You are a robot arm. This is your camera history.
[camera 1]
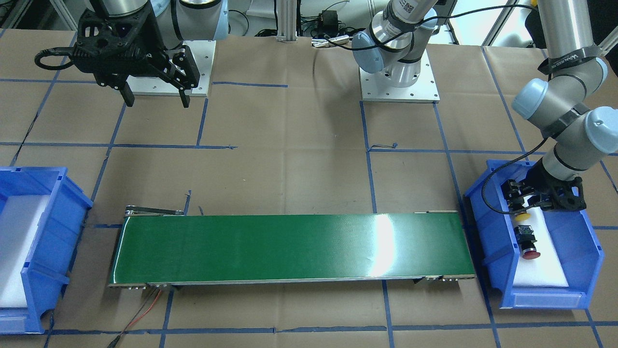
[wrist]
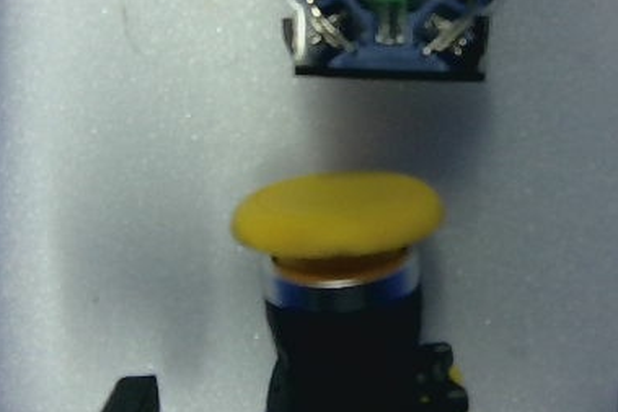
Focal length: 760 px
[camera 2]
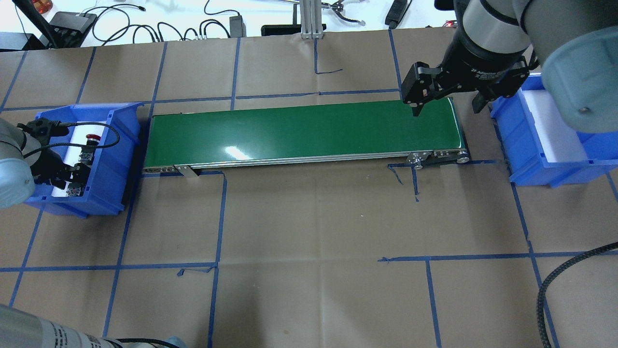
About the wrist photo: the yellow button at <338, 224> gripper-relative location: 1.2cm left / 4.0cm up / 1.6cm back
